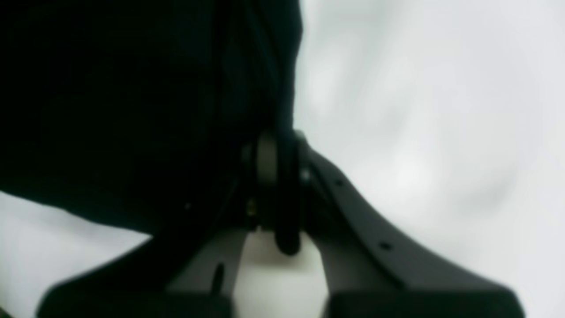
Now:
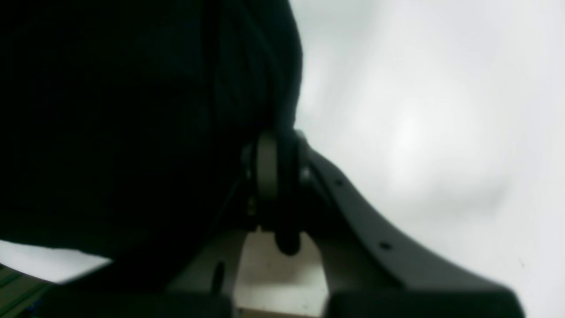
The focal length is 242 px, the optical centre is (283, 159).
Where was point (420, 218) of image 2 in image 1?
out of view
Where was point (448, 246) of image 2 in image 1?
out of view
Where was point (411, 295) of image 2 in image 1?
on the gripper
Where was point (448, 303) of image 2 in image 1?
on the gripper
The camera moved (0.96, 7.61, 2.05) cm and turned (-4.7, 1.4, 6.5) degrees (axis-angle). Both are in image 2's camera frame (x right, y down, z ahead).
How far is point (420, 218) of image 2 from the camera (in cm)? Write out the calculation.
Match in image 1: out of view, so can't triangulate
Depth ≈ 15.9 cm
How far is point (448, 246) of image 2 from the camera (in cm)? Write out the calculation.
Match in image 1: out of view, so can't triangulate
Depth ≈ 16.1 cm
